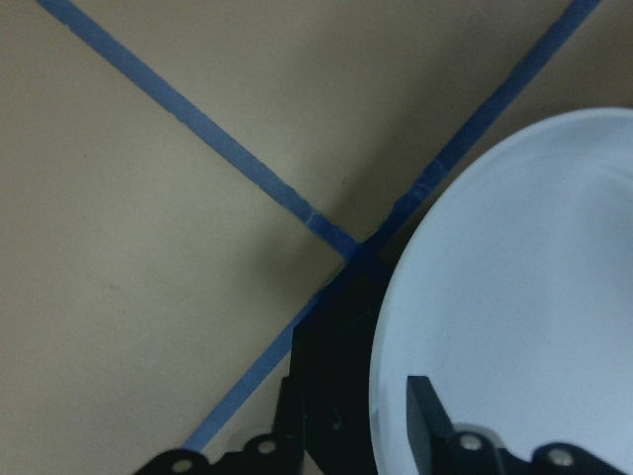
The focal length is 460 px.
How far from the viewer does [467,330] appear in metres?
0.20

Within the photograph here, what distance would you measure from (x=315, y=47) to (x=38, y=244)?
15.9cm

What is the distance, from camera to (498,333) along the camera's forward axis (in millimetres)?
201

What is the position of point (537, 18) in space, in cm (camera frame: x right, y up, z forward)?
(9.6, 9.7, 20.1)

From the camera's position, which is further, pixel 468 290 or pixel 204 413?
pixel 204 413

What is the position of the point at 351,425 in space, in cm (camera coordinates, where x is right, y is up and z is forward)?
(1.4, -8.0, 19.7)

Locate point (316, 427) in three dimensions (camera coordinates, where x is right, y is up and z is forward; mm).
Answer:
(-1, -79, 194)

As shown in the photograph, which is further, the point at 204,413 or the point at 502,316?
the point at 204,413

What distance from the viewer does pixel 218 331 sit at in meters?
0.23

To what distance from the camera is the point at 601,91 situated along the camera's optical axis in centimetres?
20.8

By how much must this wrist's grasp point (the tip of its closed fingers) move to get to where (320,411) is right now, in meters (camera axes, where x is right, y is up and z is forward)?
(-0.012, -0.016, 0.036)

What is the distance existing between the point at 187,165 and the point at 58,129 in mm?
59

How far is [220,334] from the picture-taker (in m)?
0.23

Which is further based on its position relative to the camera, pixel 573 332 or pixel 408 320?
pixel 573 332

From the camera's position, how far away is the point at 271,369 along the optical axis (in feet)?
0.77

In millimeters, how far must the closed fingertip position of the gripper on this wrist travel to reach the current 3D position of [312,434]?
43

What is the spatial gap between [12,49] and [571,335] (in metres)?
0.28

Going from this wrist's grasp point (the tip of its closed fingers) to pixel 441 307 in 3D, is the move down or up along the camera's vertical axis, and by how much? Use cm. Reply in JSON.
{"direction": "up", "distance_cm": 2.9}

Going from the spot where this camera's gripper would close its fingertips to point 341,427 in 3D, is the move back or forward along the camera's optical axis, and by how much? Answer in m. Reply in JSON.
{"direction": "forward", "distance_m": 0.036}

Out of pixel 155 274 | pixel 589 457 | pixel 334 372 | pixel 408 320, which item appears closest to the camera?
pixel 589 457

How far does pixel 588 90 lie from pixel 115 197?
0.732ft

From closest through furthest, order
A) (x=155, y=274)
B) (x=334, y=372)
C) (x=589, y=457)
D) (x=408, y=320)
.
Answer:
(x=589, y=457) → (x=408, y=320) → (x=334, y=372) → (x=155, y=274)

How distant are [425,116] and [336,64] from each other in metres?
0.05

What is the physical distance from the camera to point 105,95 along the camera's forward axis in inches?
8.02

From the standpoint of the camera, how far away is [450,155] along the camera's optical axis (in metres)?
0.21

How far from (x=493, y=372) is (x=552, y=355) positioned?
2.9cm

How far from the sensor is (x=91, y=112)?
0.673 ft
